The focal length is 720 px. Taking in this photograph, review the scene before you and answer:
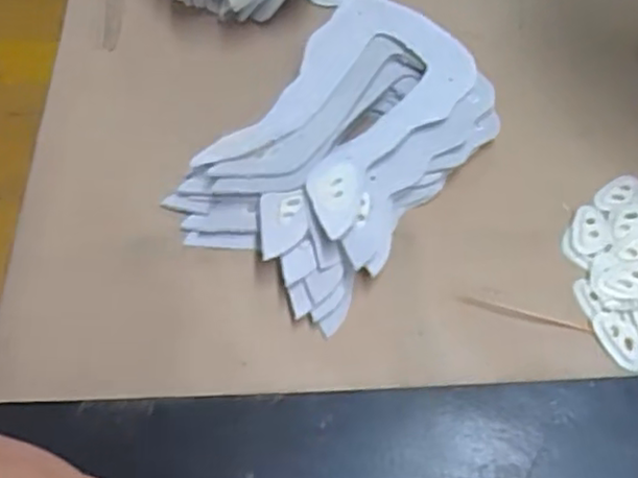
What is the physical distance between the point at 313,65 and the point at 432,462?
0.618ft

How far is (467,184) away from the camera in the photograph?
33.6cm

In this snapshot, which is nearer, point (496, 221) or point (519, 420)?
point (519, 420)

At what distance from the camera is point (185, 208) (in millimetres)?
326

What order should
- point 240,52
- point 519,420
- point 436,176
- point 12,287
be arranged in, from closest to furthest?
point 519,420
point 12,287
point 436,176
point 240,52

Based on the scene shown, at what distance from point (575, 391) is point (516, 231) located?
88mm

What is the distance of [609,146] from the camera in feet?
1.167

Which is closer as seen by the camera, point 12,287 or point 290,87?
point 12,287

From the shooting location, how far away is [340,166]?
1.019 feet

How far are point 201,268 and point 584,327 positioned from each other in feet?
0.533

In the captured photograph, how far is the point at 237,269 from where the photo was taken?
1.020ft

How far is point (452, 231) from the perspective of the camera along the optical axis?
32.4cm

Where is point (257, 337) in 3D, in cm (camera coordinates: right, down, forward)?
(-2.5, 4.1, 29.7)

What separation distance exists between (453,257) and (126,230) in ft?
0.477

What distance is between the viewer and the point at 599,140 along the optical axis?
35.8 cm

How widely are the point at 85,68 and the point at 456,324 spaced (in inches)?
9.22

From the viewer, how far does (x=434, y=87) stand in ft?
1.114

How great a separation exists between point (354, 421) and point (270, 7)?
0.229 metres

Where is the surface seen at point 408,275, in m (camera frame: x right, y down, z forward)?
(0.039, 0.016, 0.311)

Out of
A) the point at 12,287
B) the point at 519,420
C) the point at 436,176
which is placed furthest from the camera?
the point at 436,176

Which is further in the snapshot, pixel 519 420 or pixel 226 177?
pixel 226 177

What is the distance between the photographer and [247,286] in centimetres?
30.7

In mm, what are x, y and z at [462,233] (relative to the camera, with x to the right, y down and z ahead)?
(64, -3, 324)
